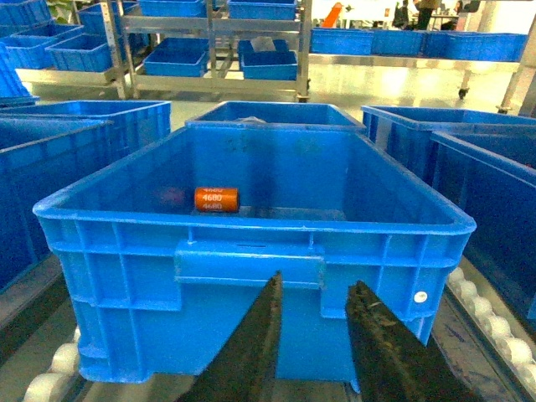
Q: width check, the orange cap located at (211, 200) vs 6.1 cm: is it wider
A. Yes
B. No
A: B.
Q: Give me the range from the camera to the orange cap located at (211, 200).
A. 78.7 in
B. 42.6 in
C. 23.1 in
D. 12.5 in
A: C.
